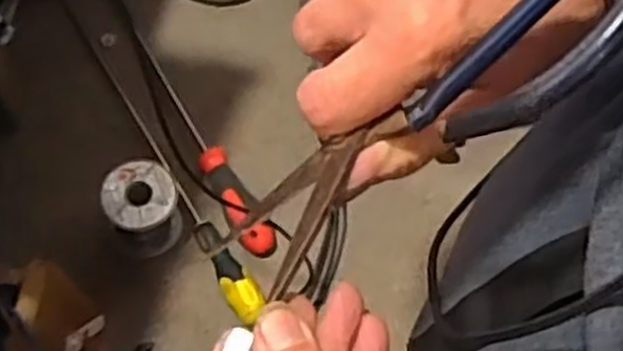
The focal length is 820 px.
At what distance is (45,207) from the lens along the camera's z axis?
70.4 centimetres

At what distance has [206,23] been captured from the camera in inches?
31.22

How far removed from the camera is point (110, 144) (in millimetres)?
730

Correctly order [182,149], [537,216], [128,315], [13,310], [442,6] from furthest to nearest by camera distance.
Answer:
[182,149]
[128,315]
[13,310]
[537,216]
[442,6]

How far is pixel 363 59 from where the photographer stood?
279 millimetres

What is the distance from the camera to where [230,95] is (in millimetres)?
765

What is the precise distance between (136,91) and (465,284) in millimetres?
435

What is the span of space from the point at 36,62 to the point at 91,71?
0.160ft

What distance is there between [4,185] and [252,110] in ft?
0.746

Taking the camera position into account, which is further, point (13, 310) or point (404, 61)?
point (13, 310)

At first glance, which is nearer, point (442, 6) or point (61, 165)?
point (442, 6)

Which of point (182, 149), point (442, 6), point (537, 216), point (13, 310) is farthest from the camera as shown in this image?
point (182, 149)

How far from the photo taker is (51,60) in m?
0.722

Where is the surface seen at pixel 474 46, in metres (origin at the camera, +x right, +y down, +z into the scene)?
(0.053, -0.042, 0.268)

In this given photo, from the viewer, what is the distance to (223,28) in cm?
79.1

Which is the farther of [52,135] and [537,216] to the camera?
[52,135]

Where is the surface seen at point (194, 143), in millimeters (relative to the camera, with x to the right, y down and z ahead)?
(-107, -30, 748)

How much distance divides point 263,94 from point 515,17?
1.680 ft

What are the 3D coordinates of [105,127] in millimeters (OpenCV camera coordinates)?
(-184, -43, 729)

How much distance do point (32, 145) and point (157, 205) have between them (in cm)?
14.2

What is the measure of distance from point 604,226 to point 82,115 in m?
0.530

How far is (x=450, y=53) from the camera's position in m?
0.270

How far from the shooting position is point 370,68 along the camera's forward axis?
0.908 feet
